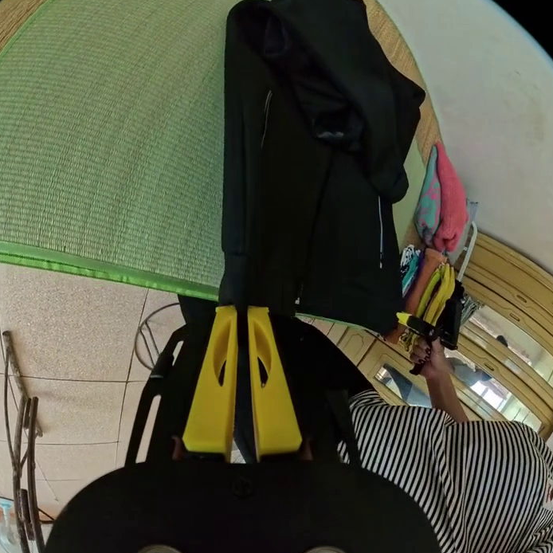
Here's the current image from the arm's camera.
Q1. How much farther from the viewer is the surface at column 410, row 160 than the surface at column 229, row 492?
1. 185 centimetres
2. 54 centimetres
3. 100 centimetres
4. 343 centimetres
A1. 2.

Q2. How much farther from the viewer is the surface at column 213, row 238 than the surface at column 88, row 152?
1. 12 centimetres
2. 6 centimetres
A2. 1.

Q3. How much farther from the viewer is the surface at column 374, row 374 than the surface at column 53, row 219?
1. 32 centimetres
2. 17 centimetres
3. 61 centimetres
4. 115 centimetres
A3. 4.

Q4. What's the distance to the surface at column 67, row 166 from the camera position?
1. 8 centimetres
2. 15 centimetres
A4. 2.

